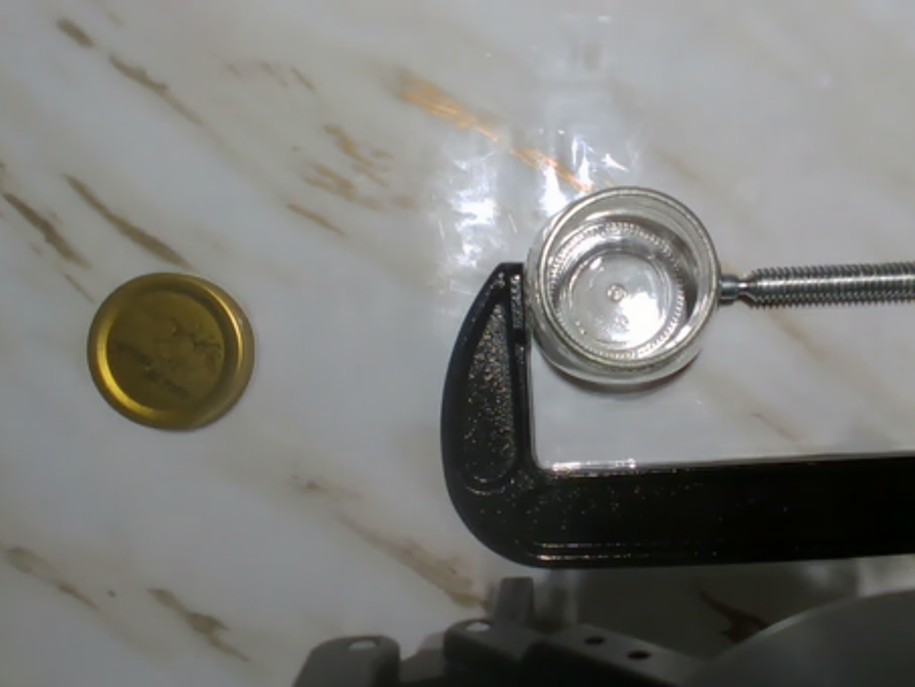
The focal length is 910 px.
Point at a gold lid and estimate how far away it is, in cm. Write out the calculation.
Position in the image: (168, 346)
Opposite edges: (89, 351), (253, 351)
Size in the image = 253 - 89 = 164 px
Real size: about 7.5 cm
Depth = focal length * real size / size in the image = 910 * 7.5 / 164 = 41.6 cm
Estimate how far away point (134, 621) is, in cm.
43.0
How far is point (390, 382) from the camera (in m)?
0.43
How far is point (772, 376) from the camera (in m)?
0.43
